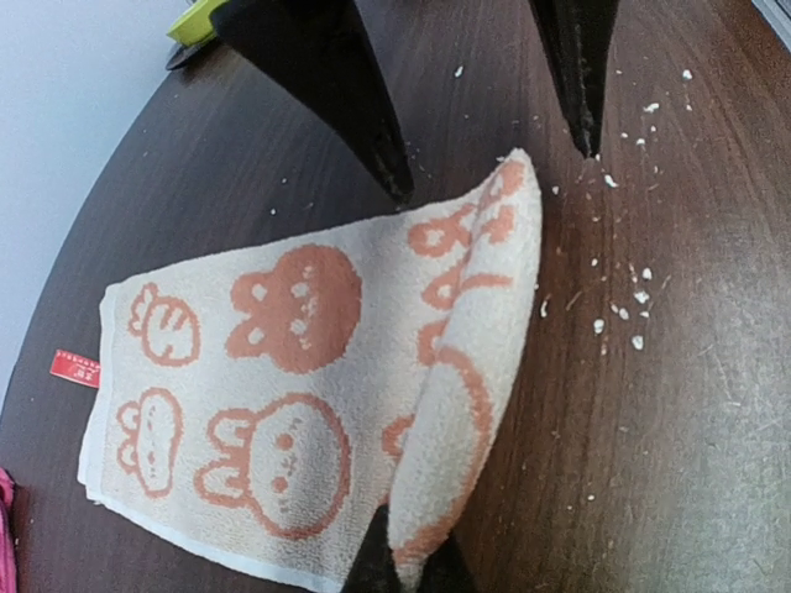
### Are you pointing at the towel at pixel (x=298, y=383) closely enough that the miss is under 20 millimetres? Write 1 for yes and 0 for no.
0

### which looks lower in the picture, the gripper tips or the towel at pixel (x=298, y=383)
the gripper tips

